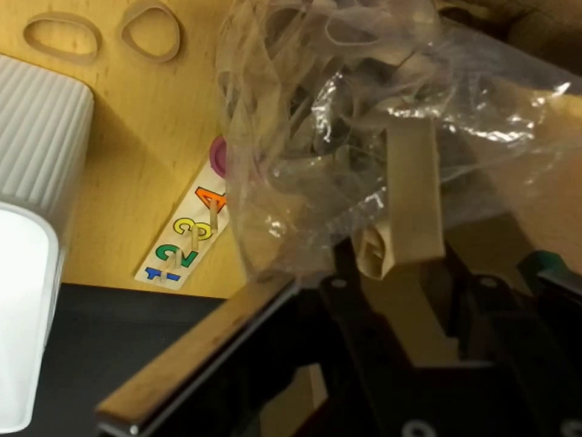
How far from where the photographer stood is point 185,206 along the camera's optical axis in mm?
440

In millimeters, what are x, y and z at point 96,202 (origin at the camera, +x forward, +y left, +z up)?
(436, 186, 15)

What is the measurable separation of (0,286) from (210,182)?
19.3 cm

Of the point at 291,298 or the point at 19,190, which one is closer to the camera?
the point at 291,298

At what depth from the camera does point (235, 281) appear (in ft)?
1.775

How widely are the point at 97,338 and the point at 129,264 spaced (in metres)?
0.107

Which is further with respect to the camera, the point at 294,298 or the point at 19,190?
the point at 19,190

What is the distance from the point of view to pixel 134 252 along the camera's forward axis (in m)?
0.488

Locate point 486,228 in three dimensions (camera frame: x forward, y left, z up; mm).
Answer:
(211, -95, -5)

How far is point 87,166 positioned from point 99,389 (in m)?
0.257

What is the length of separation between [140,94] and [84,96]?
4.2 centimetres

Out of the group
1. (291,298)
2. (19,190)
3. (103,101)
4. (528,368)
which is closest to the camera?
(528,368)

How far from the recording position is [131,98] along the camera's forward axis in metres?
0.367

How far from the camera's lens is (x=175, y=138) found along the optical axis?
15.58 inches

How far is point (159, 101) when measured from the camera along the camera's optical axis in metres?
0.370

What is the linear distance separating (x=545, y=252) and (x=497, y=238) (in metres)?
0.021

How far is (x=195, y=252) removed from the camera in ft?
1.600

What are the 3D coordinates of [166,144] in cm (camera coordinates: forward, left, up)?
(39.9, 10.9, 6.6)

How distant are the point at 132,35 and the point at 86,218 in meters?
0.195

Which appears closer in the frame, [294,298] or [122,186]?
[294,298]

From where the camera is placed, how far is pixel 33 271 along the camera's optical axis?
0.874 feet

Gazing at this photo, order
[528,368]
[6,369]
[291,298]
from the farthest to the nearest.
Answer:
1. [6,369]
2. [291,298]
3. [528,368]

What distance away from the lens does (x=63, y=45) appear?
33.5 cm
